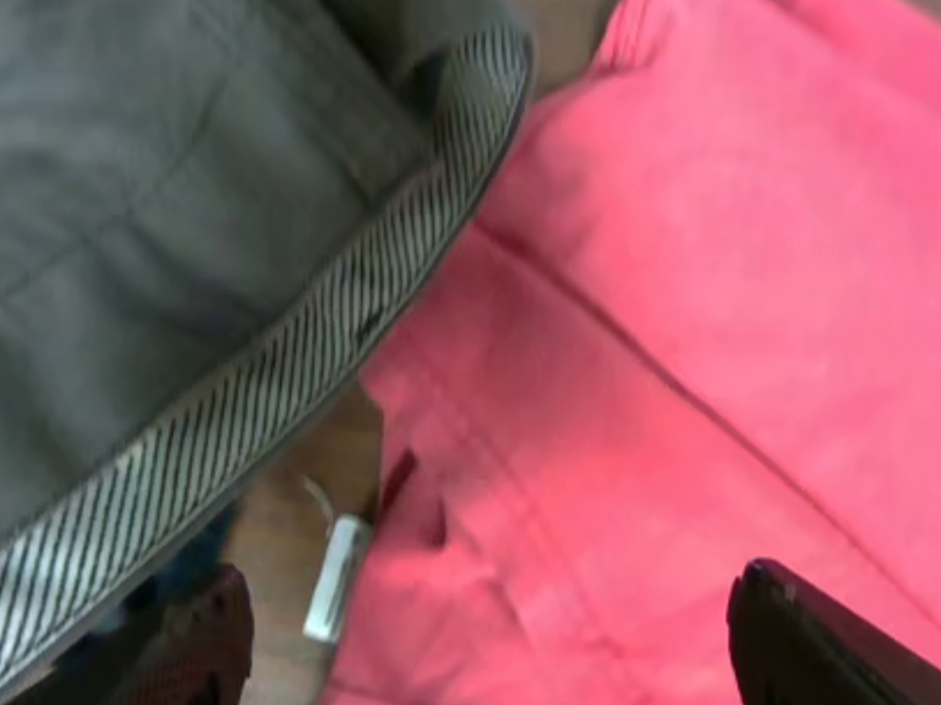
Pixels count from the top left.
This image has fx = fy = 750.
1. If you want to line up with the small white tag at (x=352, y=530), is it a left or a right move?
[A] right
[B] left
B
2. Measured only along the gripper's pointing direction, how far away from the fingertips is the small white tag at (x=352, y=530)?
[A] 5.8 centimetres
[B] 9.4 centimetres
B
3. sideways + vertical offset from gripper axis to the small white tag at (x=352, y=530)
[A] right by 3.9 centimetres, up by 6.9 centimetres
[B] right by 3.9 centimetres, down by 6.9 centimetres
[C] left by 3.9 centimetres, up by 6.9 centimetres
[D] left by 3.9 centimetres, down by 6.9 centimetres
D
